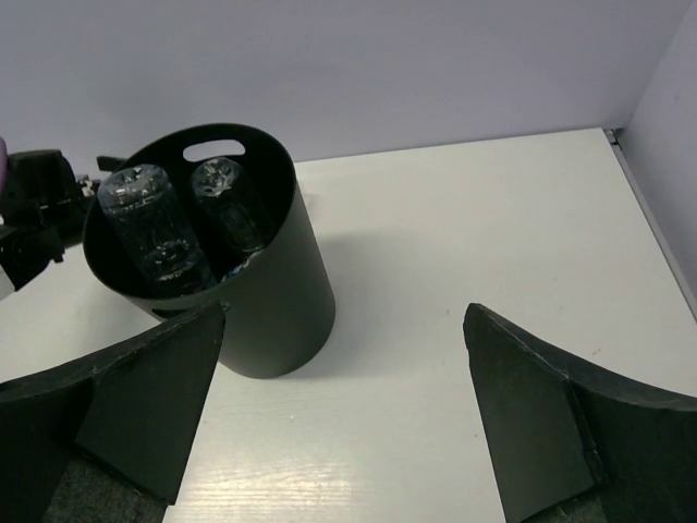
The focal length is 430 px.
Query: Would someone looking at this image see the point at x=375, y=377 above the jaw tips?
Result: No.
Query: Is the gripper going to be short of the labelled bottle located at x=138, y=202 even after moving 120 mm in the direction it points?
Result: yes
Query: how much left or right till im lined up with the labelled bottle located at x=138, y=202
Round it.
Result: 19 cm to the left or so.
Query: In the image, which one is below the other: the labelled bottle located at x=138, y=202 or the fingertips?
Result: In the image, the fingertips are below the labelled bottle located at x=138, y=202.
